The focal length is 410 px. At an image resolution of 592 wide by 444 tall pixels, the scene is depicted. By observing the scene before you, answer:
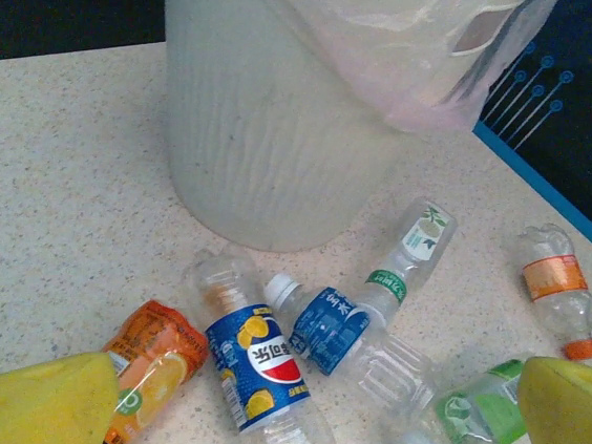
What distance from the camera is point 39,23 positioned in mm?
467

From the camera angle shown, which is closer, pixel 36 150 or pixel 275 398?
pixel 275 398

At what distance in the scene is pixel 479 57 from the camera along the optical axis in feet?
0.828

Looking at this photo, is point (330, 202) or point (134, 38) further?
point (134, 38)

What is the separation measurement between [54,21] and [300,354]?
18.11 inches

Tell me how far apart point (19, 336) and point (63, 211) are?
0.119m

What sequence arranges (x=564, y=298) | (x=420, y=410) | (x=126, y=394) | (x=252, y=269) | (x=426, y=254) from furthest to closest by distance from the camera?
(x=564, y=298) > (x=426, y=254) > (x=252, y=269) > (x=420, y=410) > (x=126, y=394)

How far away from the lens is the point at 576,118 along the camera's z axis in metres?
0.597

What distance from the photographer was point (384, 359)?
0.313 m

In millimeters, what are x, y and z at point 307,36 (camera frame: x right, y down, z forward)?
(6, -99, 217)

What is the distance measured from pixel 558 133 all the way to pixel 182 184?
0.578 meters

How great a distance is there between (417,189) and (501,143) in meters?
0.262

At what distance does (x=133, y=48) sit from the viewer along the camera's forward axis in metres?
0.547

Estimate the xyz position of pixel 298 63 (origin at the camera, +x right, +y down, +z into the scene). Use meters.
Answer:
(0.002, -0.090, 0.234)

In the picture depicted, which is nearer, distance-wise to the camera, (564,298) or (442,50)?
(442,50)

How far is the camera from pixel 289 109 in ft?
0.863

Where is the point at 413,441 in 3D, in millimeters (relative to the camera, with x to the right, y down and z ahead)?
(89, 168, 305)

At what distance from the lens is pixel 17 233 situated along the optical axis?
35.7cm

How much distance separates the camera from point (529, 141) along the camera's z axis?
661mm

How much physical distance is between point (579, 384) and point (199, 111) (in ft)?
0.953

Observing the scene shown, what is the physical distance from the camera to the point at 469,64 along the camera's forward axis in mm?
252

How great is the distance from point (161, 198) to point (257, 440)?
0.244 metres

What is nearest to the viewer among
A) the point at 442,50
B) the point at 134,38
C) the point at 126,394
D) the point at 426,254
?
the point at 442,50
